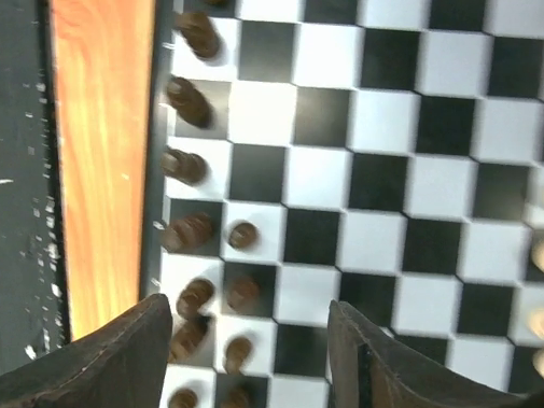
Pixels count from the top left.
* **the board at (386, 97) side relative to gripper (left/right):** right
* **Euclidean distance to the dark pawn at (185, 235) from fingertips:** 6.9 cm
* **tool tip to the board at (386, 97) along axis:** 13.3 cm
